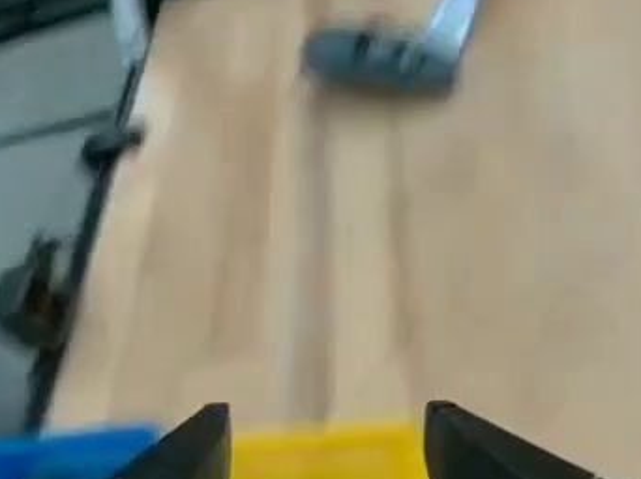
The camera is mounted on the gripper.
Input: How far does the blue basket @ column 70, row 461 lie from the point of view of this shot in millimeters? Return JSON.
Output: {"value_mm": 308}
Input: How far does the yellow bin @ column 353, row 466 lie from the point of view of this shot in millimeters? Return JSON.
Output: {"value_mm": 271}
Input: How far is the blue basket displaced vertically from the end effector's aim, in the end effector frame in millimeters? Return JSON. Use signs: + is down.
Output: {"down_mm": 117}
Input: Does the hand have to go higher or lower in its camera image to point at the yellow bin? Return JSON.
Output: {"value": "down"}
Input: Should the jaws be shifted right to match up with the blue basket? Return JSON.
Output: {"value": false}
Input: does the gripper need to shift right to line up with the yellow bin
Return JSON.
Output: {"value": true}
